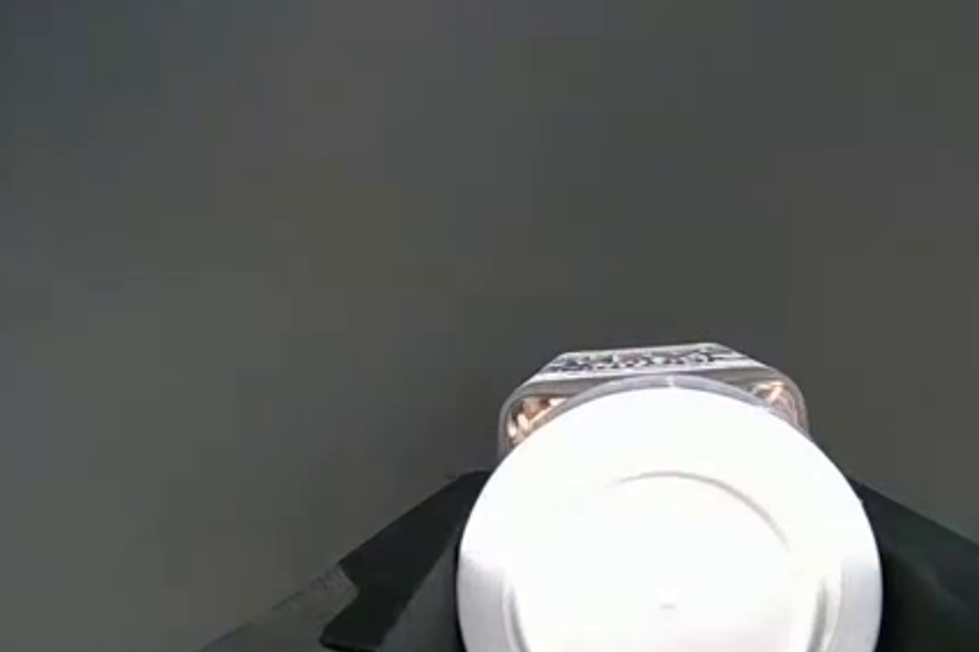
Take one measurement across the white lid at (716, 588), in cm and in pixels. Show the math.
Real size ~ 4.4 cm
Edges: (459, 588), (878, 588)
Size in pixels = 878 - 459 = 419 px
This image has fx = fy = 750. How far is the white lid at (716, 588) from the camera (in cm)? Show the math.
Depth = focal length * real size / size in pixels = 750 * 4.4 / 419 = 7.9 cm
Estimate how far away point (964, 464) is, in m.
0.210
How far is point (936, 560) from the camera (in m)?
0.075
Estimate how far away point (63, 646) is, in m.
0.170
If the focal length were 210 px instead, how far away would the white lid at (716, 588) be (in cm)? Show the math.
Depth = focal length * real size / size in pixels = 210 * 4.4 / 419 = 2.2 cm
